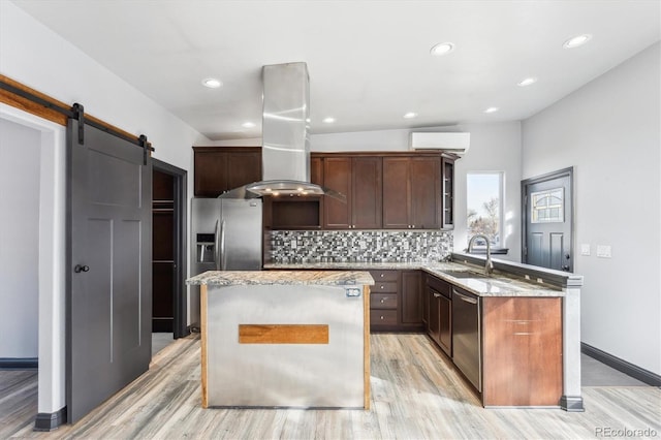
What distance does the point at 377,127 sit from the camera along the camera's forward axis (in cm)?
490

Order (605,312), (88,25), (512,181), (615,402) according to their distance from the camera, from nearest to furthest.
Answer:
(88,25), (615,402), (605,312), (512,181)

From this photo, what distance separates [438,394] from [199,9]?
331 cm

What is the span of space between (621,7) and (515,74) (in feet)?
3.26

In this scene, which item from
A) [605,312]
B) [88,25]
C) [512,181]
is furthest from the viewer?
[512,181]

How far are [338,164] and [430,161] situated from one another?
1.33 meters

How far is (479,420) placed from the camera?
2.32 m

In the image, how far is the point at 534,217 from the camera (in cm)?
477

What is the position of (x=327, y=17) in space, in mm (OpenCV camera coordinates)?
(-17, -1346, 2166)

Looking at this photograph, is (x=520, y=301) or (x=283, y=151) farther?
(x=283, y=151)

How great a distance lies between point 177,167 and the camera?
3.97 metres

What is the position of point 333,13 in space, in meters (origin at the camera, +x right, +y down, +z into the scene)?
(0.02, -1.35, 2.13)

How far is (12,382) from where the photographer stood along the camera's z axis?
9.53 ft

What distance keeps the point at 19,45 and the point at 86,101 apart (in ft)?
1.84

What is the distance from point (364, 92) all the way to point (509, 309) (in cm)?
251

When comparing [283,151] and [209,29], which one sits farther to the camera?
[283,151]

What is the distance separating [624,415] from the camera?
7.86ft

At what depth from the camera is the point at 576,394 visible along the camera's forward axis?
2439 mm

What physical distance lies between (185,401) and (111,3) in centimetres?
282

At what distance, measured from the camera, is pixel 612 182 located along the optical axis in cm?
338

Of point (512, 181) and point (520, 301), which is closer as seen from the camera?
point (520, 301)

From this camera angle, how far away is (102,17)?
6.84 ft

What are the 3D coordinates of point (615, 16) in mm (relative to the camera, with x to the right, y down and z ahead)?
(2115, -1516, 2428)
